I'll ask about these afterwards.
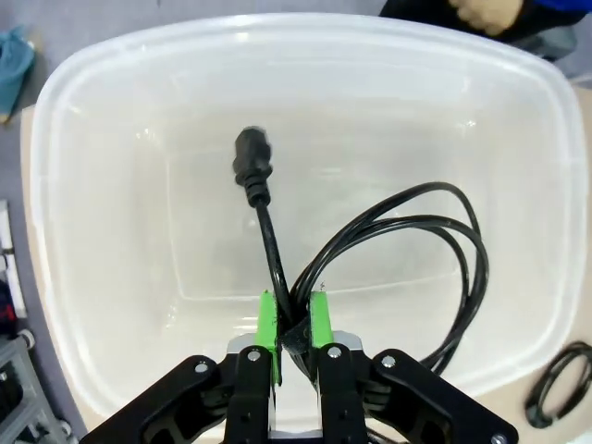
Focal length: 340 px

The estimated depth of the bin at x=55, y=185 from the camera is 14.2 cm.
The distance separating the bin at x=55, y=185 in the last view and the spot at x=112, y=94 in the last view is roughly 6.2 cm.
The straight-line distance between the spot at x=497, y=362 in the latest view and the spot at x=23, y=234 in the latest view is 151.4 cm.
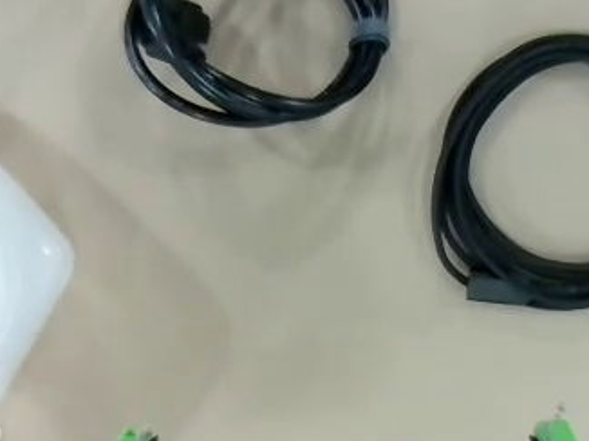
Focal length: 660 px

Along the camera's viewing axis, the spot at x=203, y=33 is 33.8 cm out.
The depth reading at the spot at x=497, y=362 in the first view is 18.2 cm.
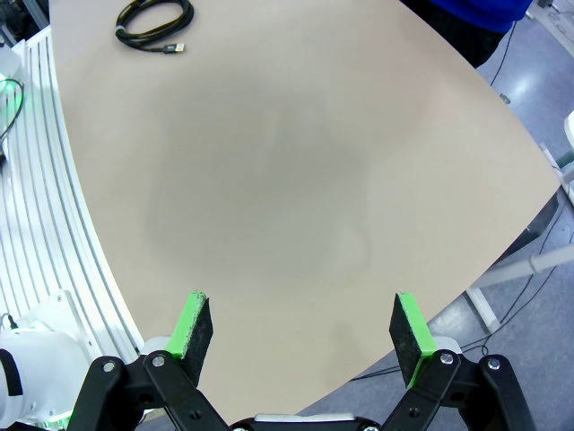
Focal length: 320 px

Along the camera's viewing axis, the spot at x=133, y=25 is 44.4 cm out.
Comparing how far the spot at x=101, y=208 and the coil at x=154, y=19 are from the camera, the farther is the coil at x=154, y=19.
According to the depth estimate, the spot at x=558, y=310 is 116.8 cm from the camera.
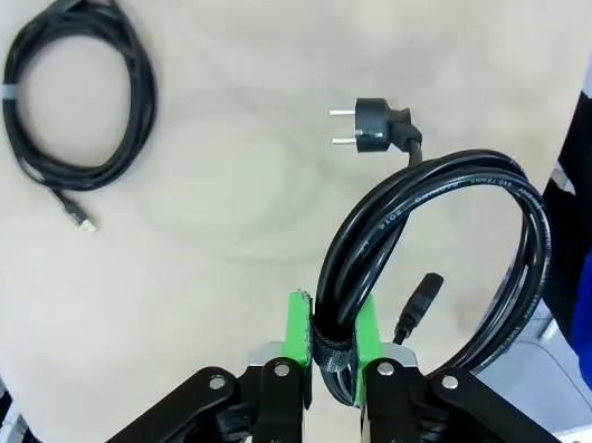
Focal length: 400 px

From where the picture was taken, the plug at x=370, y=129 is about 24.0 cm away.
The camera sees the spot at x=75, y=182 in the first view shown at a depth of 15.9 cm.
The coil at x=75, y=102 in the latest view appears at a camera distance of 27.5 cm.
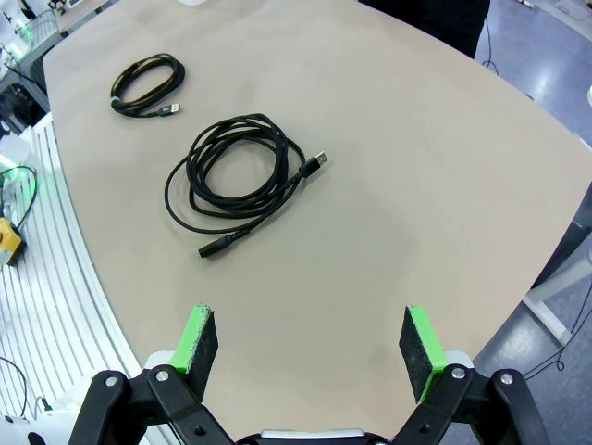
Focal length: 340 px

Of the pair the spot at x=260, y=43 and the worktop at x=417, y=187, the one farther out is the spot at x=260, y=43.
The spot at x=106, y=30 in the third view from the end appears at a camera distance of 44.5 cm.
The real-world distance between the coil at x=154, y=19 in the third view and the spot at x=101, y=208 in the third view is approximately 34.1 cm.
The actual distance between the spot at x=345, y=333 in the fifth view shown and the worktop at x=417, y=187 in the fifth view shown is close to 17.2 cm.
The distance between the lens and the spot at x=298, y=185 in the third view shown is 36.1 cm.
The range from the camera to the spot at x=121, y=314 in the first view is 20.1 cm.
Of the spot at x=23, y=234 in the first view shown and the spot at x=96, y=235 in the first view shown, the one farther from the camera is the spot at x=23, y=234 in the first view shown.
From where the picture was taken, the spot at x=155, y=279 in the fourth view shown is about 35.6 cm away.
